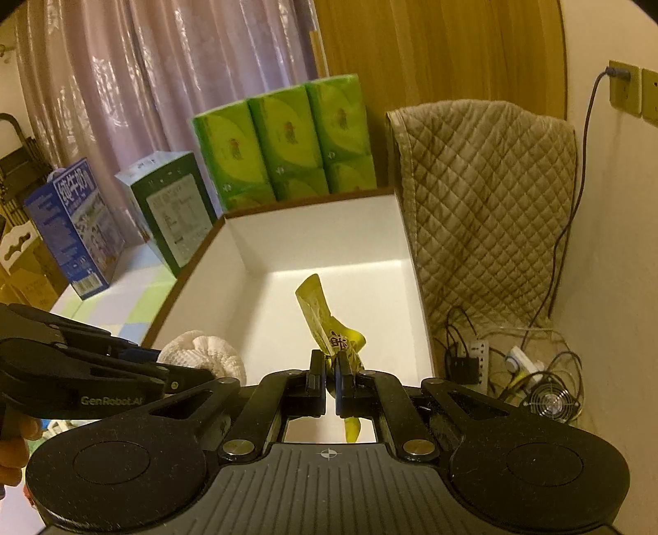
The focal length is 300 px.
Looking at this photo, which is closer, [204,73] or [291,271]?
[291,271]

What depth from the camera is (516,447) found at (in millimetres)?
51

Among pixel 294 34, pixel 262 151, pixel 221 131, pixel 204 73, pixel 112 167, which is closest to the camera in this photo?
pixel 221 131

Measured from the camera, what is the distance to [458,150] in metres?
0.48

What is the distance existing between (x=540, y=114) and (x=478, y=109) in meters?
0.18

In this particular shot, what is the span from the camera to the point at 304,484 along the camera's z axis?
0.154ft

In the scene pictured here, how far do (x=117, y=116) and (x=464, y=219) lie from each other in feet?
5.46

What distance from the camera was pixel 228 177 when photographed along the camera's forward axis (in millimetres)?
416

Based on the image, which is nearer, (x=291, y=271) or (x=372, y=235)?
(x=372, y=235)

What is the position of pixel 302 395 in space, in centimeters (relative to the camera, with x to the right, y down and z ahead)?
(-0.8, 3.3, 9.0)

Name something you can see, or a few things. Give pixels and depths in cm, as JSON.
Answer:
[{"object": "power strip", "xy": [477, 355], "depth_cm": 61.6}, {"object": "blue carton", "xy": [70, 230], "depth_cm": 46.5}, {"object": "crumpled yellow packet", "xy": [324, 325], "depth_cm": 13.0}, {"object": "quilted beige cover", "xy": [485, 198], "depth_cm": 52.9}, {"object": "dark green carton", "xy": [173, 205], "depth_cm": 47.7}, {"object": "small fan", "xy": [549, 401], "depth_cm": 48.7}]

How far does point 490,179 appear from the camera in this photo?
507mm

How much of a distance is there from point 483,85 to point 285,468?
2.116 feet

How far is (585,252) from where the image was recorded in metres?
0.50

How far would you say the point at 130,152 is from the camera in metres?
1.28

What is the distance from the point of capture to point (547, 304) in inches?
25.54

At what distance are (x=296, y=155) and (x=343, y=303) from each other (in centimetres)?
22.6

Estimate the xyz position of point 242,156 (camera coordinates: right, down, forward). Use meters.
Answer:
(-0.122, -0.185, 0.403)
